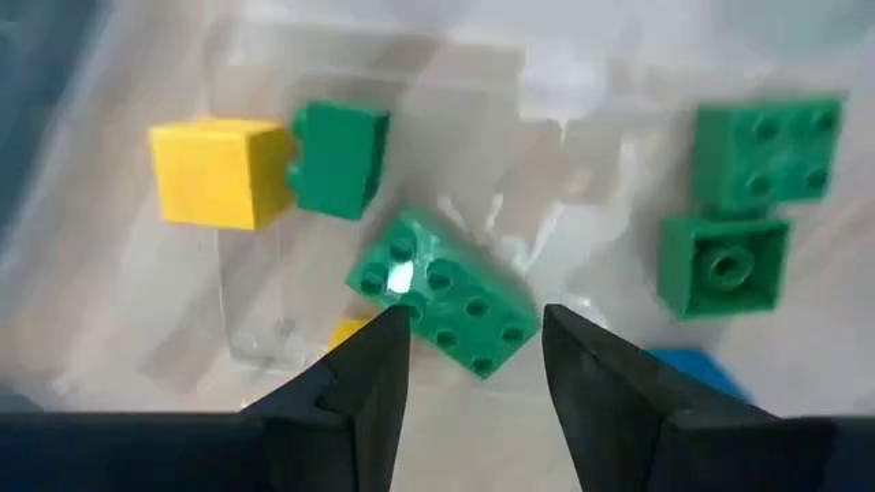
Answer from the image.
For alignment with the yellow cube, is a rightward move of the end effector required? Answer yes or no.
No
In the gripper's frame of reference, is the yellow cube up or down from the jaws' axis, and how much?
Should be 1.3 inches up.
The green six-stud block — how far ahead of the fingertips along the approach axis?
Approximately 1.1 inches.
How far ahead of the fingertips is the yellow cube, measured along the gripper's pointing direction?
1.1 inches in the pointing direction.
